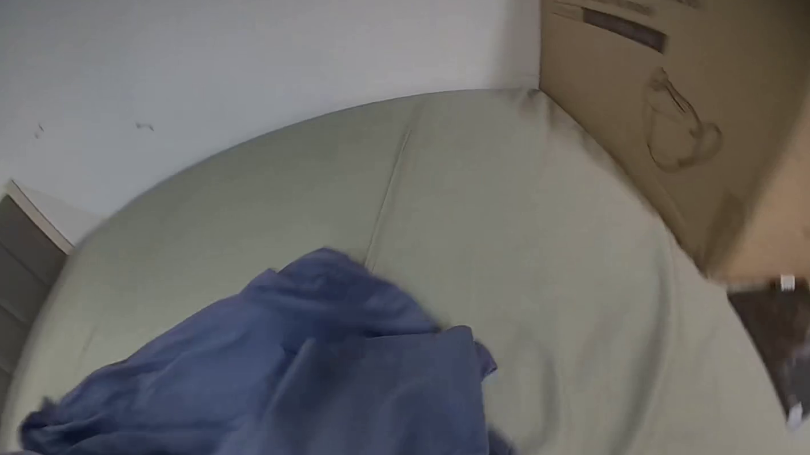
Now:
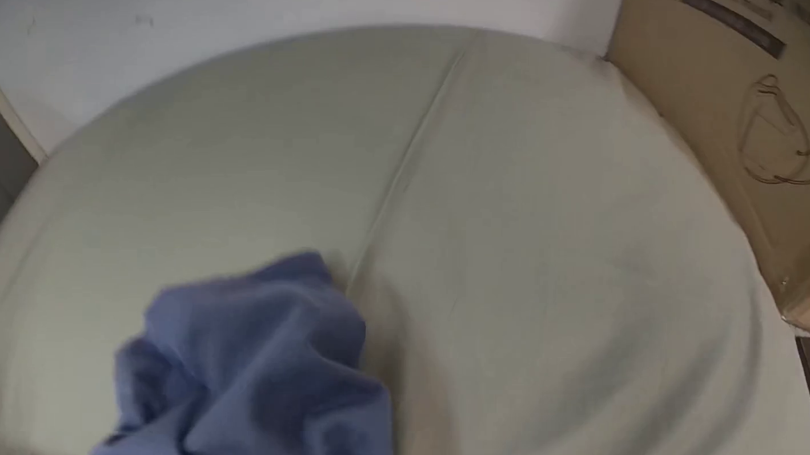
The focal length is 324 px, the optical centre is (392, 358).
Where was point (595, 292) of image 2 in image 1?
[500, 304]
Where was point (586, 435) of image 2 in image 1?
[496, 392]
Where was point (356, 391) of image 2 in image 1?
[355, 383]
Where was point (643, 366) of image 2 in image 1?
[538, 344]
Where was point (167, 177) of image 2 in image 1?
[213, 267]
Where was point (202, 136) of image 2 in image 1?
[231, 233]
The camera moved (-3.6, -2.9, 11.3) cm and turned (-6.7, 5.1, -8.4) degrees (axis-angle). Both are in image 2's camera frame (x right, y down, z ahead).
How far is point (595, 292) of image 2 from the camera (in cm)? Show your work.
Same point in image 1: (500, 304)
Lens distortion: too large to triangulate
Depth by eye ≈ 15.6 cm
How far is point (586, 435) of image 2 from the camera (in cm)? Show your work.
Same point in image 1: (496, 392)
Lens distortion: too large to triangulate
Depth by eye ≈ 13.0 cm
